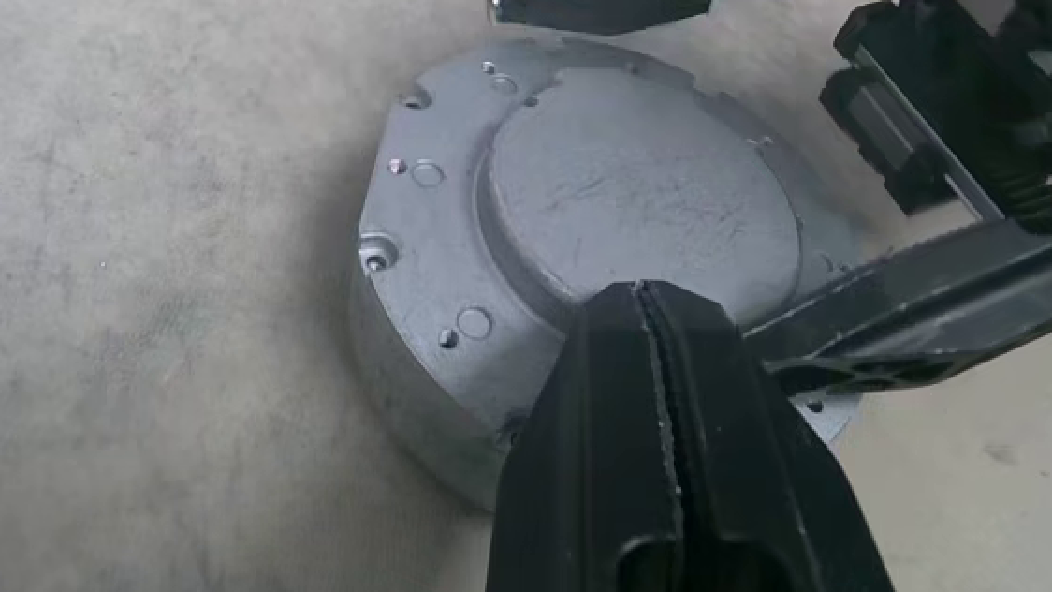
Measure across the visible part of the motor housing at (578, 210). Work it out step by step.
Real span ≈ 8.1 cm
Edges: (358, 360), (736, 103)
Span in pixels = √((736 − 358)² + (360 − 103)²) = 457 px
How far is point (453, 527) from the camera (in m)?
0.113
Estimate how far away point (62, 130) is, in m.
0.133
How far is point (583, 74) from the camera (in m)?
0.129
